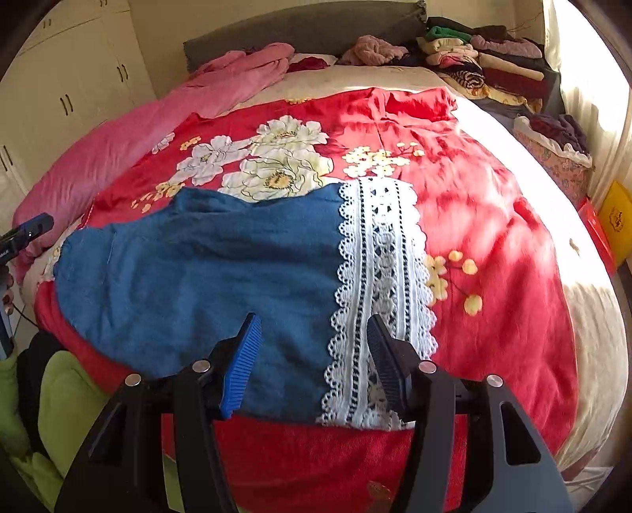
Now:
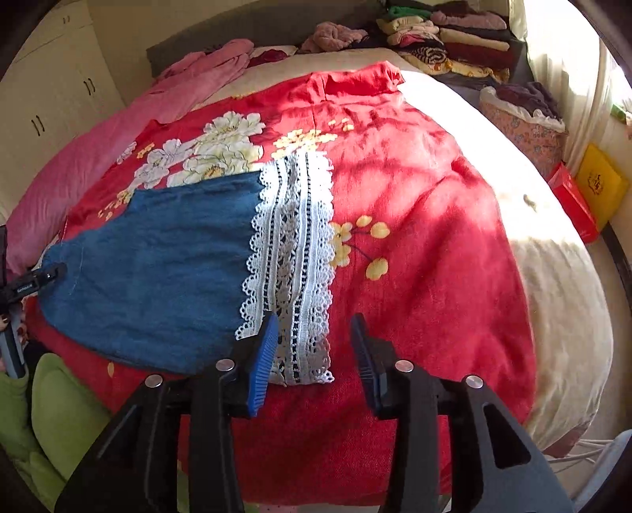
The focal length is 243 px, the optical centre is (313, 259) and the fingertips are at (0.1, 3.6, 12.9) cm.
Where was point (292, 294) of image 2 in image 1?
[396, 335]
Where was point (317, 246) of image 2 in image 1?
[416, 286]
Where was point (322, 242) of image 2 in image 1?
[420, 282]
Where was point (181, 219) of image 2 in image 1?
[249, 230]
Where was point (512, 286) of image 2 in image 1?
[564, 324]
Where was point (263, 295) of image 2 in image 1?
[354, 331]
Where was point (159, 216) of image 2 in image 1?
[220, 222]
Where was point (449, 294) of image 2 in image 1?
[529, 329]
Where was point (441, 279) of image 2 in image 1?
[524, 316]
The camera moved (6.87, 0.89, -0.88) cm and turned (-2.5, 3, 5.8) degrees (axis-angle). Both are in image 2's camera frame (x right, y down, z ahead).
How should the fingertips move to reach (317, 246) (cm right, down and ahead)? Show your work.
Same point in image 1: (416, 286)
Lens distortion: too large to triangulate
Depth by eye ≈ 17.2 cm
Right of the camera = (x - centre x) * depth / focal length = (317 - 313) * 17.2 / 243 = 0.3 cm
Down from the camera = (y - centre y) * depth / focal length = (246 - 259) * 17.2 / 243 = -0.9 cm
Offset = (right, down, depth) - fingertips = (0.3, -0.9, 17.2) - (0.1, 3.6, 12.9) = (0.2, -4.5, 4.3) cm
If I closed now, would that point be between the fingertips? no
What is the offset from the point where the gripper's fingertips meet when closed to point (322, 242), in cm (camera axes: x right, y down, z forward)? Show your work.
Same point in image 1: (420, 282)
Lens distortion: too large to triangulate
Depth by eye ≈ 17.8 cm
Right of the camera = (x - centre x) * depth / focal length = (322 - 313) * 17.8 / 243 = 0.7 cm
Down from the camera = (y - centre y) * depth / focal length = (242 - 259) * 17.8 / 243 = -1.2 cm
Offset = (right, down, depth) - fingertips = (0.7, -1.2, 17.8) - (0.1, 3.6, 12.9) = (0.6, -4.8, 4.9) cm
If I closed now, would that point be between the fingertips? no
